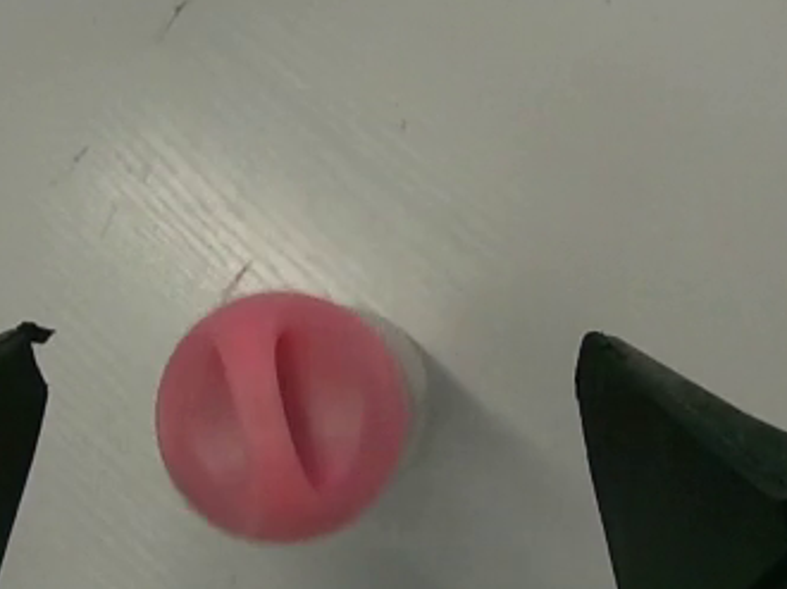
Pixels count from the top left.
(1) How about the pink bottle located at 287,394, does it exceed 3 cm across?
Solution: Yes.
